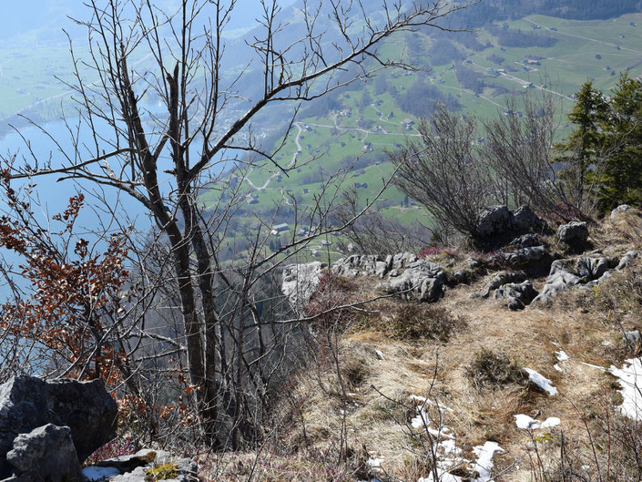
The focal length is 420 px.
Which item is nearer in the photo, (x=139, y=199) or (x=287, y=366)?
(x=139, y=199)

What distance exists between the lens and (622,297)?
7306mm

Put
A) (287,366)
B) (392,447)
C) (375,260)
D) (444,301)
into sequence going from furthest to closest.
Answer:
(375,260), (444,301), (287,366), (392,447)

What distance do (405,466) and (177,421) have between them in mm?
2871

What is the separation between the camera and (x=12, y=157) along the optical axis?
4.41 meters

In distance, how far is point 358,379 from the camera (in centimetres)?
573

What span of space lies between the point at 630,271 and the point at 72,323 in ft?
29.2

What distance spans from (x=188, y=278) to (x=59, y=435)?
7.64 ft

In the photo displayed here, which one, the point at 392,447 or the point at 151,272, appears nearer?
the point at 392,447

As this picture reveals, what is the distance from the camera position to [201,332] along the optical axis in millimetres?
4839

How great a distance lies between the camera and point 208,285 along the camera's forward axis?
4756mm

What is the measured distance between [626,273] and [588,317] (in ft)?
4.60

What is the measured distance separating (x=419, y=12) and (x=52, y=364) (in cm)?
593

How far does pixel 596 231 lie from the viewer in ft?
36.3

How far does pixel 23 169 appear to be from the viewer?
13.9ft

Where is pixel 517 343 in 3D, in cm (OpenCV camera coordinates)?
(292, 153, 638)

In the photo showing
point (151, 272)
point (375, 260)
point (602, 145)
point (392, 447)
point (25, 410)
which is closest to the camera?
point (25, 410)

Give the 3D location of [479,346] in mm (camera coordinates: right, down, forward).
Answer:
(2356, 1573, 6371)

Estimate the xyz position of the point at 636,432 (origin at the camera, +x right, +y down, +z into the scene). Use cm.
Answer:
(196, 119, 268)

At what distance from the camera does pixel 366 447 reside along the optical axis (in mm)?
4107

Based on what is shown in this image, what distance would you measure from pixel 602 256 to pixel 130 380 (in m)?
9.37

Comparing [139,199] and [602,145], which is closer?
[139,199]

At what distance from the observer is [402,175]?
13065 millimetres
